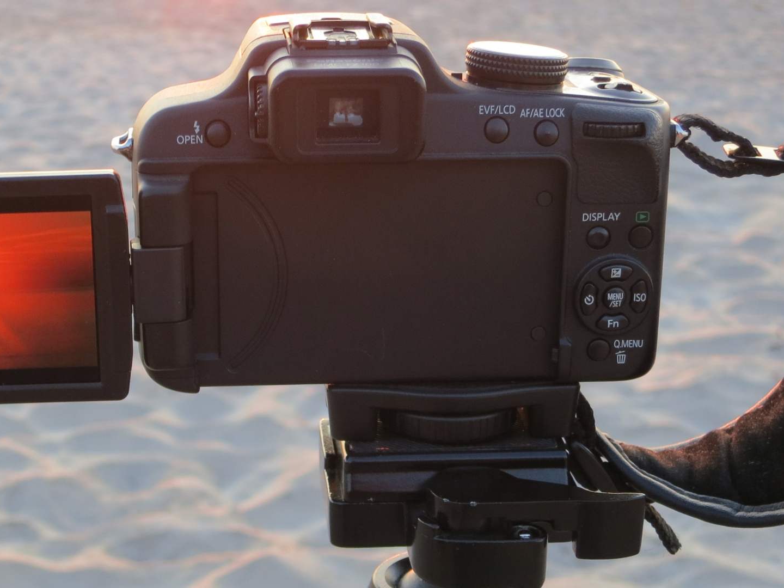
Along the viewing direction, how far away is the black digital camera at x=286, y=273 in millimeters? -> Around 387 millimeters.
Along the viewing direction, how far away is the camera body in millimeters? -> Around 386 millimeters.
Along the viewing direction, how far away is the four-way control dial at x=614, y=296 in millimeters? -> Around 394 millimeters.
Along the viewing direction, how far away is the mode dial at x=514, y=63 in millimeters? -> Around 386 millimeters.
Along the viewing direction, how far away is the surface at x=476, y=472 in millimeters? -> Around 397 millimeters.
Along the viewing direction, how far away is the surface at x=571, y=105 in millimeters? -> Around 386 millimeters.
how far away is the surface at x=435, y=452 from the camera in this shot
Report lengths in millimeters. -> Around 397 millimeters.
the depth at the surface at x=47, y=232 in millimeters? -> Around 380 millimeters.
